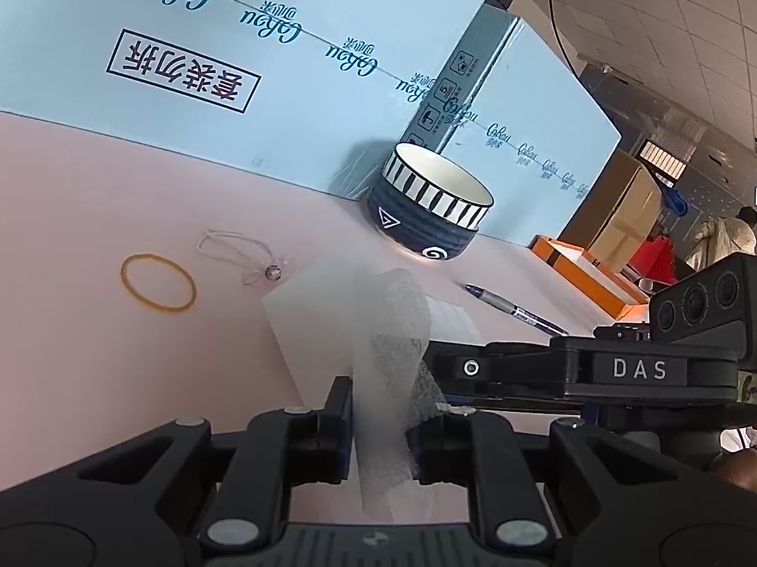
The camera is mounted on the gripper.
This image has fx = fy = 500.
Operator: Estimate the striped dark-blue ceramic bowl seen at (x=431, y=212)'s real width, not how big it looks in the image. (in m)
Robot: Roughly 0.108m.
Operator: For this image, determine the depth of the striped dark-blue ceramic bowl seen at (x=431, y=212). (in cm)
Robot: Roughly 44.2cm.
